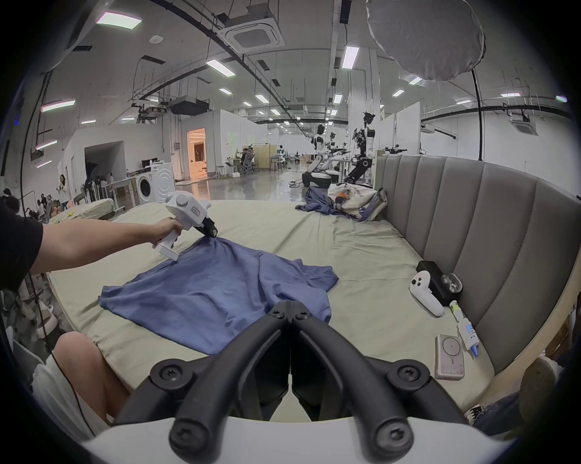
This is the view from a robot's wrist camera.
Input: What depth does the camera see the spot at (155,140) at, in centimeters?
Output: 529.4 cm
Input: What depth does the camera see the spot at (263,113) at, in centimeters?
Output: 640.6 cm
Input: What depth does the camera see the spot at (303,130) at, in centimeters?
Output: 638.9 cm
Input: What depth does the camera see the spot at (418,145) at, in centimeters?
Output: 179.0 cm
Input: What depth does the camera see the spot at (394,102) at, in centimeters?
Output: 490.6 cm
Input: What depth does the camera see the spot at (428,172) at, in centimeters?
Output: 43.9 cm
